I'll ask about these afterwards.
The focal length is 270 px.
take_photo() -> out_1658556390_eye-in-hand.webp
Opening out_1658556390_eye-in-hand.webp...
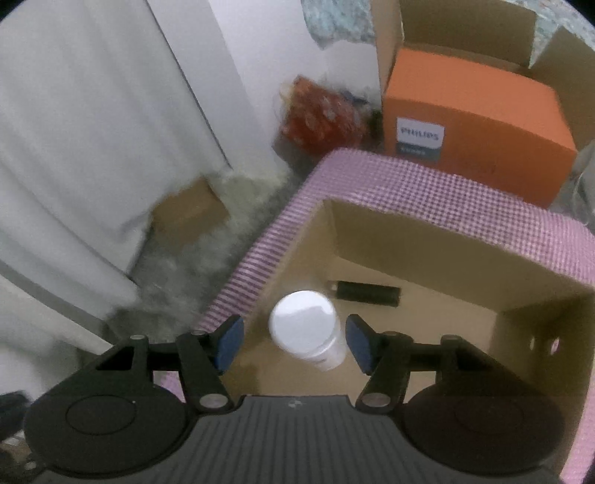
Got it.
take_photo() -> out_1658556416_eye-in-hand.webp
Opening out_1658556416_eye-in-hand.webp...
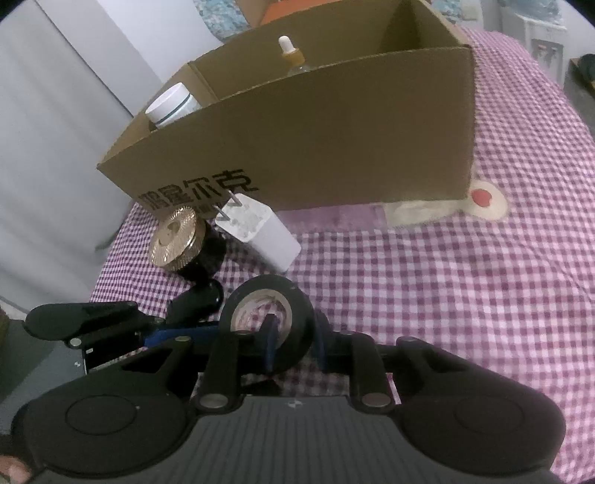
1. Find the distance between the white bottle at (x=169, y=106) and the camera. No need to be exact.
about 228 mm
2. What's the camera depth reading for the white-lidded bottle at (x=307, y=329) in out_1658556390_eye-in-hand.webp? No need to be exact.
about 201 mm
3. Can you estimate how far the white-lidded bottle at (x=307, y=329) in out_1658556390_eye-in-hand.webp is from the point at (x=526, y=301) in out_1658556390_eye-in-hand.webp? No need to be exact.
about 222 mm
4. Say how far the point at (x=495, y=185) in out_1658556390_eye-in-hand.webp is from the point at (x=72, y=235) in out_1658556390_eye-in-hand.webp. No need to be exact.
about 1274 mm
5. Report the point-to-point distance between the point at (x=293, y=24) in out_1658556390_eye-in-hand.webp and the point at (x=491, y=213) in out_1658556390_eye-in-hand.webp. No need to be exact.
about 1071 mm
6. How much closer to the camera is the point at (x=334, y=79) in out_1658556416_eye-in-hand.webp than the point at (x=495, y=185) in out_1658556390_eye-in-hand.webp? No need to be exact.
348 mm
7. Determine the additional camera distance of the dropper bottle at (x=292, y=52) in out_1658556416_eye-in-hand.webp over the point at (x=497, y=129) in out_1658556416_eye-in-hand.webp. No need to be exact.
about 38 mm
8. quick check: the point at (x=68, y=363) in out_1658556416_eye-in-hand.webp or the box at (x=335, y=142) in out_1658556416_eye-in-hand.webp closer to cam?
the point at (x=68, y=363) in out_1658556416_eye-in-hand.webp
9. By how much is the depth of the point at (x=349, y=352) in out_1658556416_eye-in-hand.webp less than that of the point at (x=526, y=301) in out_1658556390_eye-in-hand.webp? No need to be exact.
113 mm
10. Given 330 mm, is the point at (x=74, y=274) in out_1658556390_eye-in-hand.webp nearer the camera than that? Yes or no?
no
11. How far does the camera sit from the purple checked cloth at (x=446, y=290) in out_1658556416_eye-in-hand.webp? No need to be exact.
about 143 mm
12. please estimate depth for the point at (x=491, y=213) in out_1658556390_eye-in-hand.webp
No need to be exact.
about 319 mm
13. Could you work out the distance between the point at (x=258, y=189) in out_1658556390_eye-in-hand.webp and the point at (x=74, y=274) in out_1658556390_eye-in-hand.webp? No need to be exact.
about 830 mm
